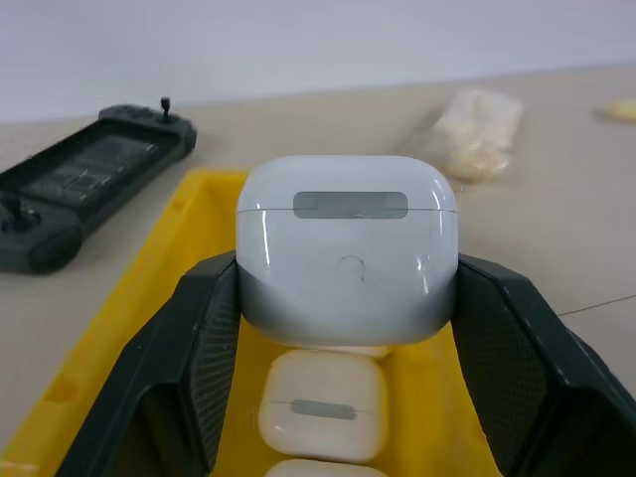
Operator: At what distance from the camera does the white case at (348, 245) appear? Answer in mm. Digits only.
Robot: 87
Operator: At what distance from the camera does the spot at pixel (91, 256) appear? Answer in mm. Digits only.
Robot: 278
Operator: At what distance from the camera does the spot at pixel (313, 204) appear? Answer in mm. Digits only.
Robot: 88
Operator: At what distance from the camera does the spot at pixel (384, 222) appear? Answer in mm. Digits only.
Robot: 87
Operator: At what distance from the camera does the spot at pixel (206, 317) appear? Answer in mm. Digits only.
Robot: 66
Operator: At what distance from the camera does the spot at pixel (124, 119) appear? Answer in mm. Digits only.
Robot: 398
